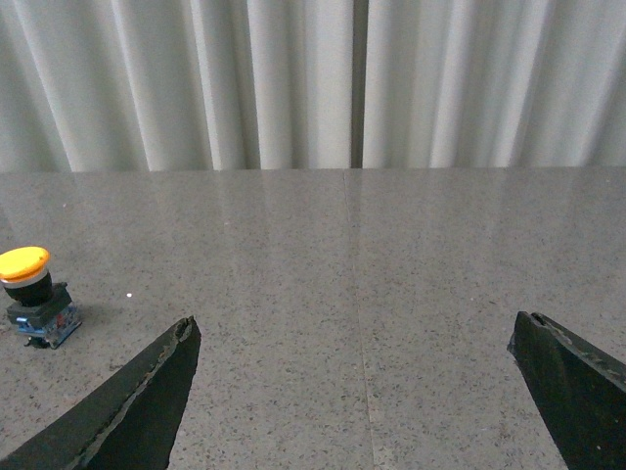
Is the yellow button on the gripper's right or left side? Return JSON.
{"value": "left"}
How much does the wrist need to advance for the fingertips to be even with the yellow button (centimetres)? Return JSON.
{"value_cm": 15.9}
